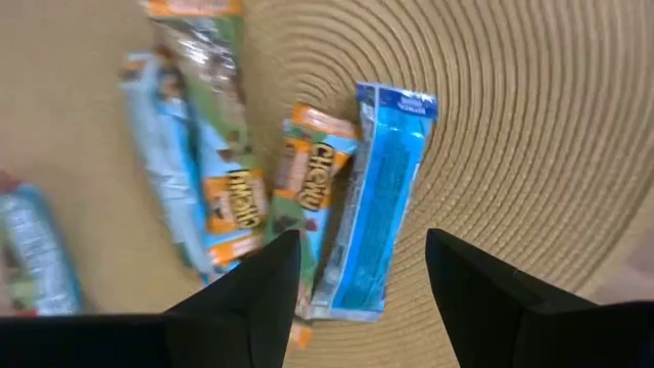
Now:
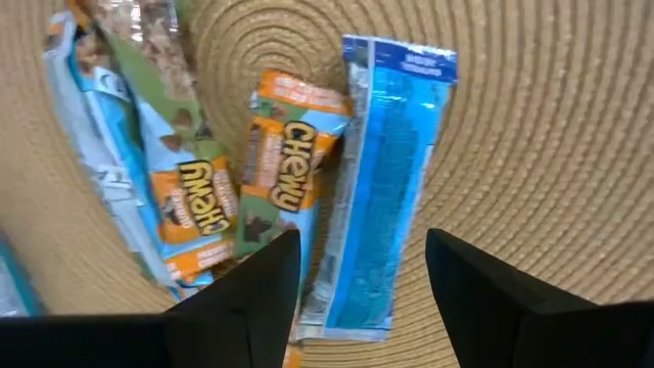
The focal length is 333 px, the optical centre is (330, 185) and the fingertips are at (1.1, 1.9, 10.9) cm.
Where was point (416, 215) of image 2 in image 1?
[405, 217]
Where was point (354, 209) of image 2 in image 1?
[360, 209]
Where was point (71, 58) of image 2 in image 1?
[150, 90]
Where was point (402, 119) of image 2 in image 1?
[398, 144]
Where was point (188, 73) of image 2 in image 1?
[240, 104]
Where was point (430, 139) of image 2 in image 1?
[418, 159]
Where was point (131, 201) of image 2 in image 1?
[186, 200]
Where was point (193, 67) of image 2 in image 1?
[244, 100]
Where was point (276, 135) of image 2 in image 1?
[304, 152]
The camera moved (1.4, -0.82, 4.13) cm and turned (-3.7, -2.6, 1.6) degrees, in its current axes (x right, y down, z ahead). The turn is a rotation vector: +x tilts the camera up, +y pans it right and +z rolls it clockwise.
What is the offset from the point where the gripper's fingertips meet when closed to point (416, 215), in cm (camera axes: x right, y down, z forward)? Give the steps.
Same point in image 1: (405, 217)
Lens distortion: small
With the camera's turn undone = (405, 217) rotated by (3.7, 2.6, -1.6) degrees = (421, 193)
Disparity in y = 193 - 215 = -22 px
Pixels from centre = 193 - 185 = 8 px
Depth = (focal length · move down - pixels from centre · move ahead) / disparity = (333 · (-0.82) - 8 · 4.13) / (-22) = (-273.06 - 33.04) / (-22) = -306.1 / (-22) = 13.9 cm
Right of the camera = (x - centre x) · depth / focal length = (416 - 330) · 13.9 / 333 = 3.6 cm
Down from the camera = (y - centre y) · depth / focal length = (215 - 185) · 13.9 / 333 = 1.3 cm
Offset = (right, down, depth) - fingertips = (3.6, 1.3, 13.9) - (1.1, 1.9, 10.9) = (2.5, -0.6, 3.0) cm
Between the fingers? no
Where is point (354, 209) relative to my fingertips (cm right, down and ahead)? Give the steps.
Same point in image 1: (360, 209)
Lens distortion: small
With the camera's turn undone = (360, 209) rotated by (3.7, 2.6, -1.6) degrees = (376, 186)
Disparity in y = 186 - 209 = -23 px
Pixels from centre = 186 - 185 = 1 px
Depth = (focal length · move down - pixels from centre · move ahead) / disparity = (333 · (-0.82) - 1 · 4.13) / (-23) = (-273.06 - 4.13) / (-23) = -277.19 / (-23) = 12.1 cm
Right of the camera = (x - centre x) · depth / focal length = (354 - 330) · 12.1 / 333 = 0.9 cm
Down from the camera = (y - centre y) · depth / focal length = (209 - 185) · 12.1 / 333 = 0.9 cm
Offset = (right, down, depth) - fingertips = (0.9, 0.9, 12.1) - (1.1, 1.9, 10.9) = (-0.2, -1.0, 1.2) cm
Between the fingers? maybe
